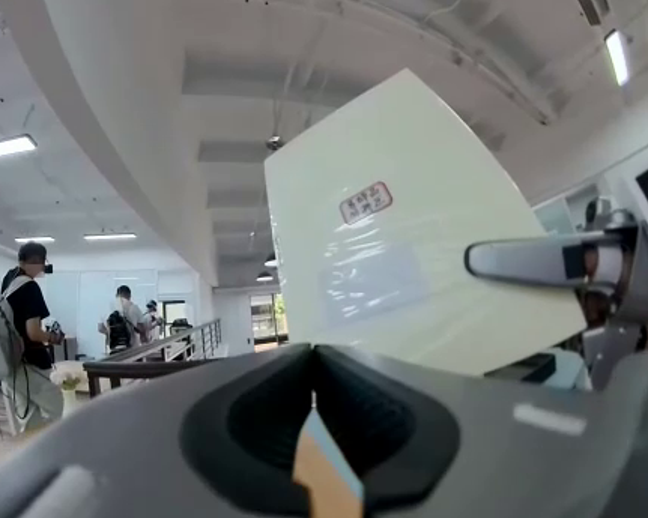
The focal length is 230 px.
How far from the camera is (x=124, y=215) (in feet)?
12.37

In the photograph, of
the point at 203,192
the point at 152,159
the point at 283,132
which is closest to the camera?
the point at 152,159

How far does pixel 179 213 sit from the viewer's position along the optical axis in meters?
2.40

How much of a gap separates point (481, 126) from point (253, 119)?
395.1 cm

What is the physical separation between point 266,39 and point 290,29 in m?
0.25

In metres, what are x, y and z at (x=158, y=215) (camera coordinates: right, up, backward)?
(-1.512, 0.373, -1.755)

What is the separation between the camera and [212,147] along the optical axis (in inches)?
119.05

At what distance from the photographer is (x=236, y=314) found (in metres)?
7.06

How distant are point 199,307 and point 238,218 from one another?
233.1 cm

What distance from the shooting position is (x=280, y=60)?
180.3 cm

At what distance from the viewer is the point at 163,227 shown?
2019 millimetres

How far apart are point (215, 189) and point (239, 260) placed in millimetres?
3247

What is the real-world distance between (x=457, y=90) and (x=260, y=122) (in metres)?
2.84

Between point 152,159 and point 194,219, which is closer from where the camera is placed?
point 152,159

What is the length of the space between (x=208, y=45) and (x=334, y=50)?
4.168 feet

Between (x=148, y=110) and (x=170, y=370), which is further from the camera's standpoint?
(x=148, y=110)

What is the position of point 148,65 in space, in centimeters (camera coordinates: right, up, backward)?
(-121.4, 132.2, -97.6)

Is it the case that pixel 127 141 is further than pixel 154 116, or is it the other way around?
pixel 154 116

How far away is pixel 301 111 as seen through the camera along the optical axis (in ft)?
8.67

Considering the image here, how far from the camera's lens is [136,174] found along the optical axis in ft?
3.94

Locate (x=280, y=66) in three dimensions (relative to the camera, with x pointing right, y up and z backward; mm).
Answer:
(-439, 2026, -1879)

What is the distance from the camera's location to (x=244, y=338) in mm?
7053

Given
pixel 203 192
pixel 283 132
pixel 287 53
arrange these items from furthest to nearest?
pixel 203 192 > pixel 283 132 > pixel 287 53
